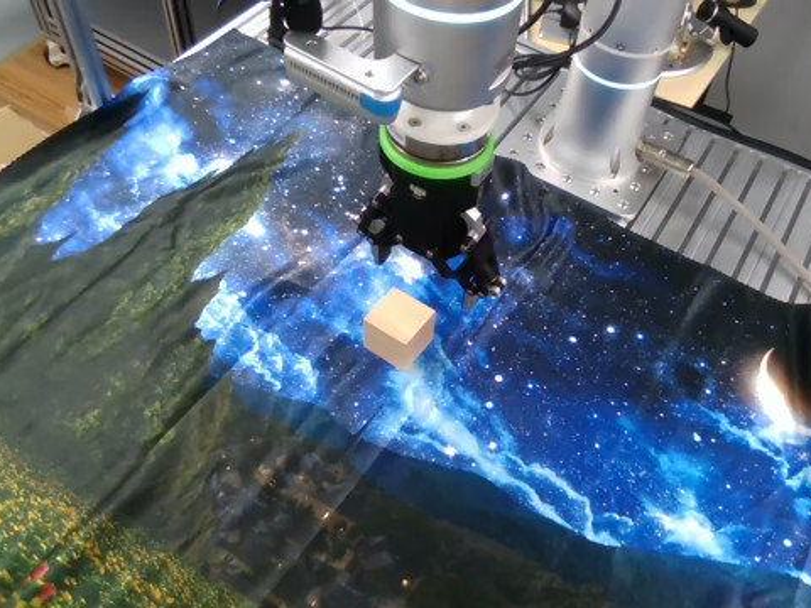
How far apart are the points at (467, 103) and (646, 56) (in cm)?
54.3
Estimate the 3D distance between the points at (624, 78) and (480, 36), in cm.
57.0
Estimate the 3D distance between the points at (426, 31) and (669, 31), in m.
0.59
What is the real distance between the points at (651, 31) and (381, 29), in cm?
55.5
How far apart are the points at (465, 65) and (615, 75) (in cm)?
56.4
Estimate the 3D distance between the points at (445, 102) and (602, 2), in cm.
53.3
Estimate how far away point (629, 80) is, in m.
1.01
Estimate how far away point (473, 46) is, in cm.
48.7
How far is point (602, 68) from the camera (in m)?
1.01
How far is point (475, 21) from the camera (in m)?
0.48
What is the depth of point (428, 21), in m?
0.47
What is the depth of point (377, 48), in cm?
51.6
